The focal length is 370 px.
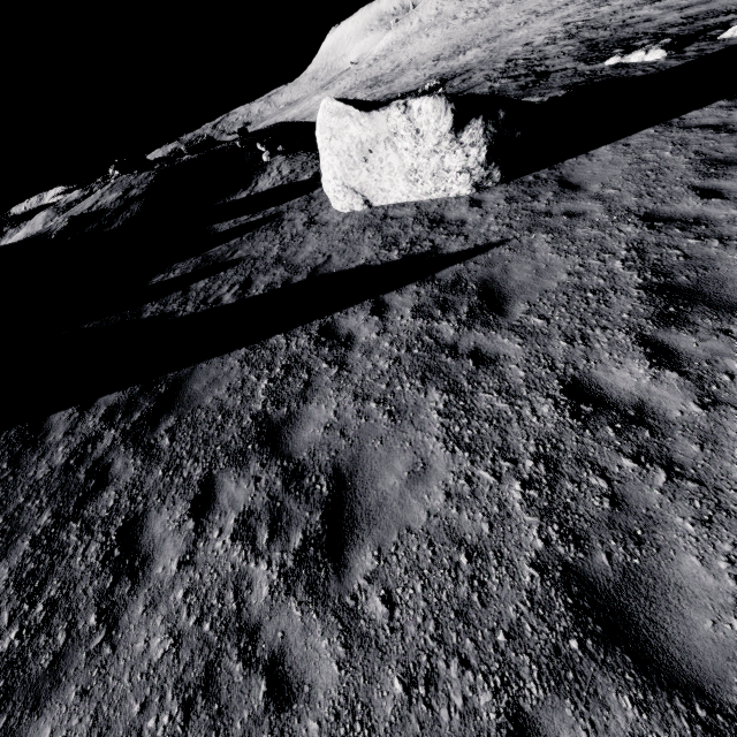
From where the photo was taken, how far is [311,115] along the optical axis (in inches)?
2370

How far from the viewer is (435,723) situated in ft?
8.79

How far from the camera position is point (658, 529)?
3.10 metres

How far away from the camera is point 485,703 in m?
2.68

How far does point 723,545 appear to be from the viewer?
9.51 ft

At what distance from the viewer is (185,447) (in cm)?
552

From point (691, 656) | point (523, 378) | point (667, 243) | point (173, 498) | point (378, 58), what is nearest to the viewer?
point (691, 656)

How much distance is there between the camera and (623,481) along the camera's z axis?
3436 mm

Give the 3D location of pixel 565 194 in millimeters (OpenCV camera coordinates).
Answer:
(4103, -3625, 7656)

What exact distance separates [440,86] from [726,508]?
29.9 meters

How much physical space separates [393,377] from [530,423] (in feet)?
6.36

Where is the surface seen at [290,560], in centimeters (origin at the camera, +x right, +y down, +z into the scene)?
(-81, 201, 386)

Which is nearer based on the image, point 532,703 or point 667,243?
point 532,703

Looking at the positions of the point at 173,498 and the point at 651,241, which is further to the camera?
the point at 651,241

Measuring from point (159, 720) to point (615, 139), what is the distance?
12803mm

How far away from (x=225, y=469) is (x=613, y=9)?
35.5 metres

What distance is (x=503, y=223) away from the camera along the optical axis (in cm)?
753

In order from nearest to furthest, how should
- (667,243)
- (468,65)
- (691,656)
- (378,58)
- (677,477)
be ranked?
1. (691,656)
2. (677,477)
3. (667,243)
4. (468,65)
5. (378,58)

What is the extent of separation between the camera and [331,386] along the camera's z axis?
5.58 m

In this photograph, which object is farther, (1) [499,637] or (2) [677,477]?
(2) [677,477]

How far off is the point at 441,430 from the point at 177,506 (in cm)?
354

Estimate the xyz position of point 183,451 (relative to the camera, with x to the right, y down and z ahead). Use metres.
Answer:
(-2.74, 1.24, 5.46)

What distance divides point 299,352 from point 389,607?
419 cm
